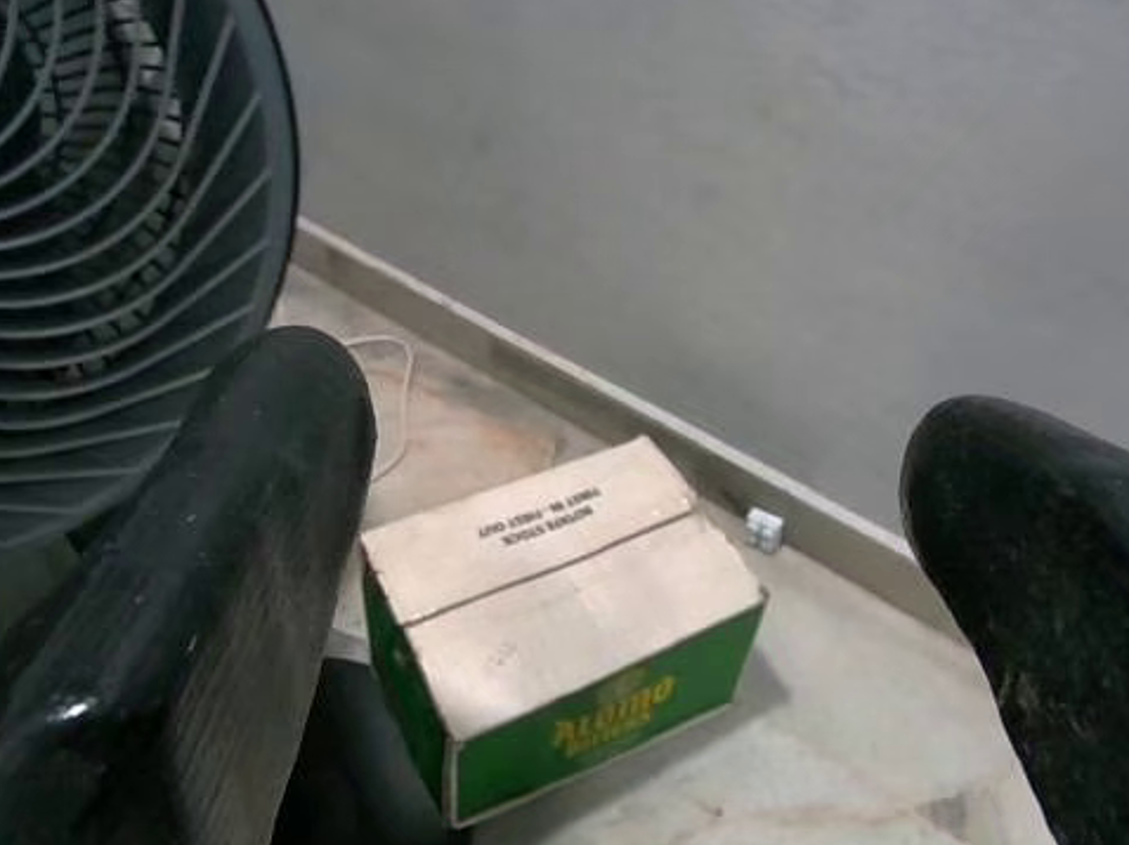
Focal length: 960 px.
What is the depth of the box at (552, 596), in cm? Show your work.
Real size ~ 24.4 cm
Endpoints: (503, 488), (623, 752)
Apparent size = sqrt((623 - 503)**2 + (752 - 488)**2) = 290 px
Distance from the camera = focal length * real size / apparent size = 960 * 24.4 / 290 = 80.8 cm
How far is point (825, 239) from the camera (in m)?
0.758
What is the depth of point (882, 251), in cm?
73.3
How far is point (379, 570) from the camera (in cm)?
74.6
